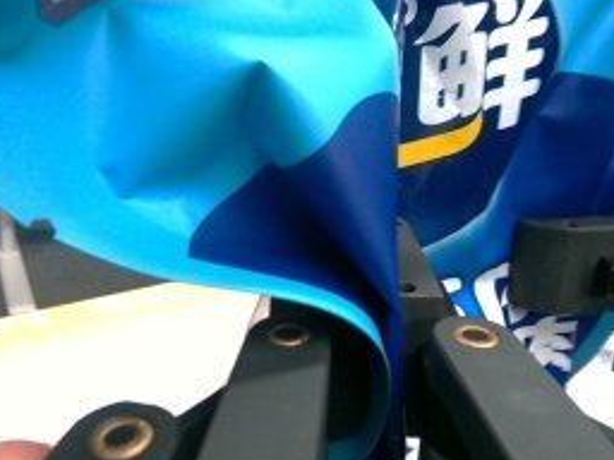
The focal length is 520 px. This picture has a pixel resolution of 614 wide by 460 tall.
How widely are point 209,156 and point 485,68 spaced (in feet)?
0.257

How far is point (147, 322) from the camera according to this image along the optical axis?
1.628 feet

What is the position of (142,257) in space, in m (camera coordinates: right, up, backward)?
(-0.023, -0.004, -0.073)

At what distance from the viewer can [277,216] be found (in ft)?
0.256

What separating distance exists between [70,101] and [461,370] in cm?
6.0

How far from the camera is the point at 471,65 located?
0.398ft

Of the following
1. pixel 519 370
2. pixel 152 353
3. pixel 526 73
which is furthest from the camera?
pixel 152 353

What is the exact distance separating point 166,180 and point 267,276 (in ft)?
0.065

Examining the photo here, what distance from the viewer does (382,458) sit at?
0.275 ft

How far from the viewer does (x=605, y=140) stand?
131 mm

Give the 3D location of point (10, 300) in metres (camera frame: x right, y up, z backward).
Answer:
(-0.797, -0.190, -1.385)

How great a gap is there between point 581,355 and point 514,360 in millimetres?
88

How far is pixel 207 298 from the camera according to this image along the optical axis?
55.0cm

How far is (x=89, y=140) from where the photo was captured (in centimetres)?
6.8

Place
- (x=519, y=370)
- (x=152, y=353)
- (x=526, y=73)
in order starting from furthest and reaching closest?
(x=152, y=353) > (x=526, y=73) > (x=519, y=370)

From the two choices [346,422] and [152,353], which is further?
[152,353]

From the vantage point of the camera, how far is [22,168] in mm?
65

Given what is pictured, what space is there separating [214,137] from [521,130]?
0.088 metres

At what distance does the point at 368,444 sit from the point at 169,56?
6.4 cm

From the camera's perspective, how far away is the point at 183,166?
0.074 metres

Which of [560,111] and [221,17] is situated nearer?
[221,17]

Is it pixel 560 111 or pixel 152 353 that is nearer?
pixel 560 111

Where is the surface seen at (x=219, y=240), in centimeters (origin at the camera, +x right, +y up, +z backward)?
(-1.3, -0.2, -7.7)
